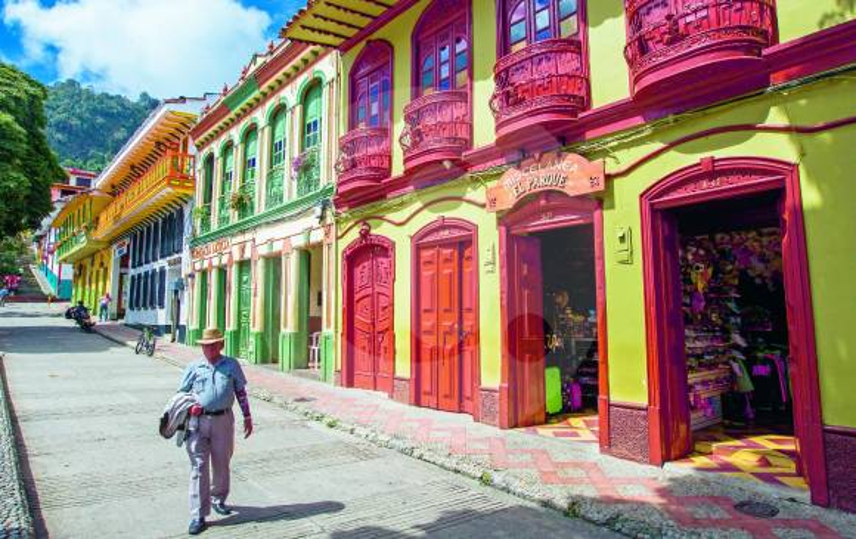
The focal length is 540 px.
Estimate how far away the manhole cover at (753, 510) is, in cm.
468.4
